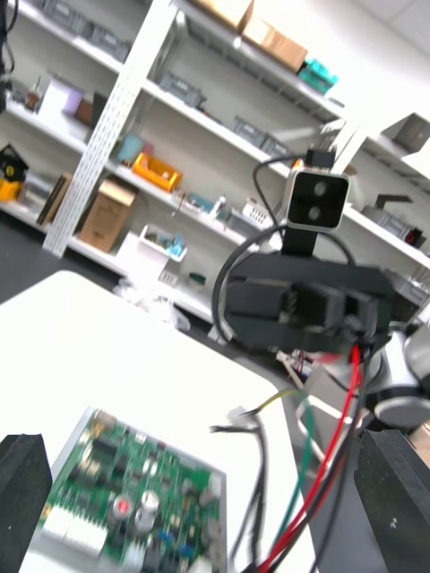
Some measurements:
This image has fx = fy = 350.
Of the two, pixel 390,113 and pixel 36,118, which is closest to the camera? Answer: pixel 36,118
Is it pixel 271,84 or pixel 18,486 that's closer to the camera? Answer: pixel 18,486
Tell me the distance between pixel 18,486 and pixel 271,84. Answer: 2.89 m
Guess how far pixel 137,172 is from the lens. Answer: 2.37 m
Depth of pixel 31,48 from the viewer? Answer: 2.37 m
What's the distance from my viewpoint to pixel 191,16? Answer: 2.06 m
